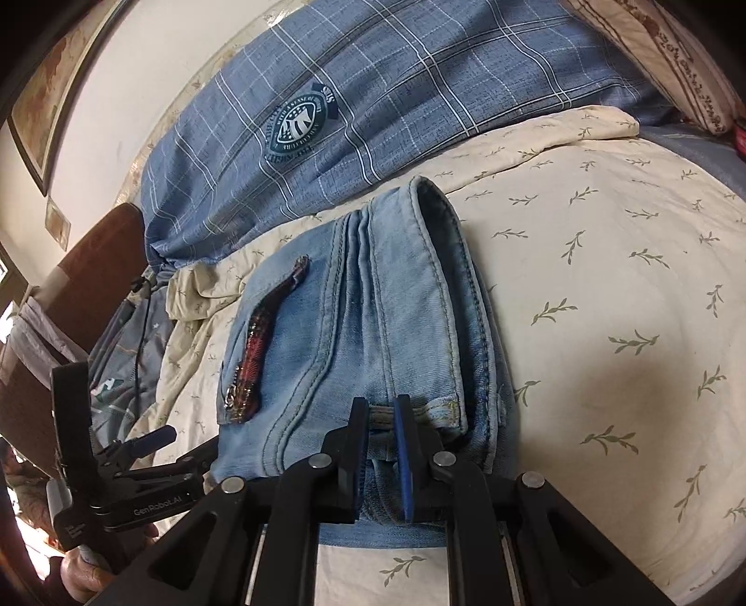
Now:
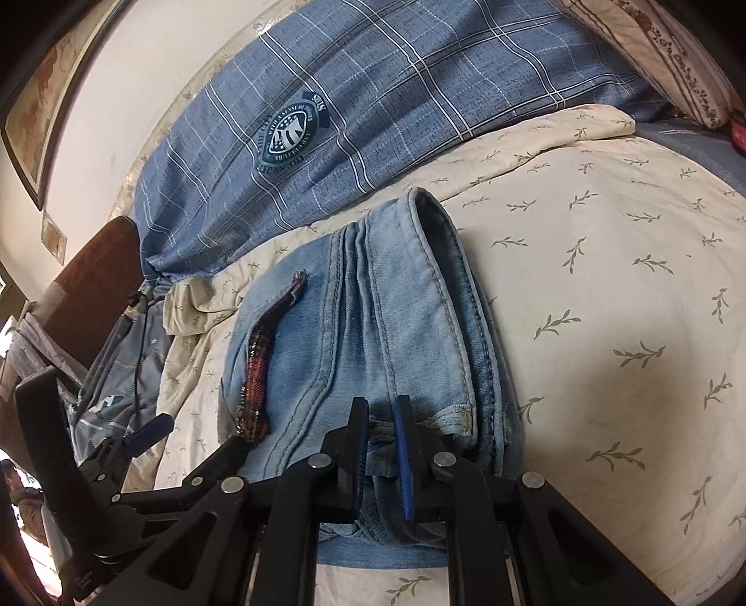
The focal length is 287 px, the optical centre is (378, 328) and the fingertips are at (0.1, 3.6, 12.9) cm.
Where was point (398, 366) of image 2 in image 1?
[395, 350]
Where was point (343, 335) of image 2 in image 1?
[343, 318]
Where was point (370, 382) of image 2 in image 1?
[367, 366]
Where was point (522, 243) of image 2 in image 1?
[523, 235]
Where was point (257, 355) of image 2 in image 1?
[256, 336]
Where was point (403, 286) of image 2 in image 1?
[401, 270]
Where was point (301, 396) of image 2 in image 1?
[300, 379]
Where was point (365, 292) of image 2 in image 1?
[366, 276]
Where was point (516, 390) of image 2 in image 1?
[512, 373]
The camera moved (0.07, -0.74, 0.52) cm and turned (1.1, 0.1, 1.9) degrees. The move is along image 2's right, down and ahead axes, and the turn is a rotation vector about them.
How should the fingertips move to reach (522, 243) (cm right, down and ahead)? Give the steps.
Match in image 1: (523, 235)
Lens distortion: too large to triangulate
Depth by eye ≈ 17.4 cm
Right of the camera ≈ 10.0 cm
Down from the camera ≈ -5.9 cm
Offset = (right, down, depth) − fingertips = (10.0, -5.9, 17.4) − (0.1, 3.6, 12.9) = (9.9, -9.5, 4.5) cm
If I closed now, would that point be between the fingertips? no
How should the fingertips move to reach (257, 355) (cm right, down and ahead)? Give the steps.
Match in image 1: (256, 336)
Lens distortion: small
Without the rotation = (256, 336) rotated by (-1.1, -0.1, -1.9) degrees = (256, 346)
Disparity in y = 346 − 355 = -9 px, too small to triangulate
Depth by eye ≈ 16.3 cm
Right of the camera ≈ -7.3 cm
Down from the camera ≈ 1.6 cm
Offset = (right, down, depth) − fingertips = (-7.3, 1.6, 16.3) − (0.1, 3.6, 12.9) = (-7.4, -2.0, 3.4) cm
If I closed now, would that point be between the fingertips? no
